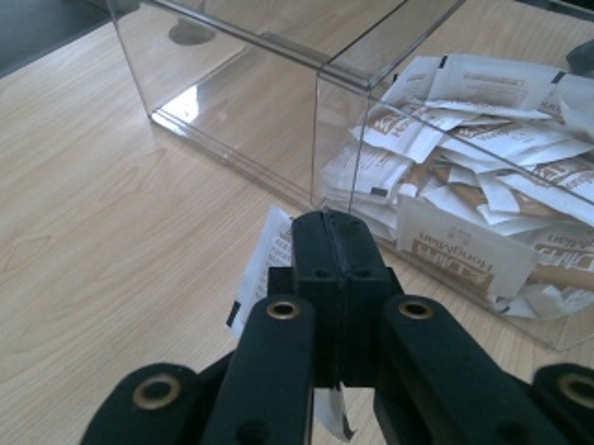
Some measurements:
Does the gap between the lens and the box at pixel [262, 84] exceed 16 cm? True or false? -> true
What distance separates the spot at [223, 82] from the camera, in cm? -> 22.4 cm
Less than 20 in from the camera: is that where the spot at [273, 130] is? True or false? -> true
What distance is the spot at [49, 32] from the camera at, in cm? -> 160.0 cm
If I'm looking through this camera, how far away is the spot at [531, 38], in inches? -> 15.5 in
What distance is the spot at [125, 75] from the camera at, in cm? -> 35.4 cm
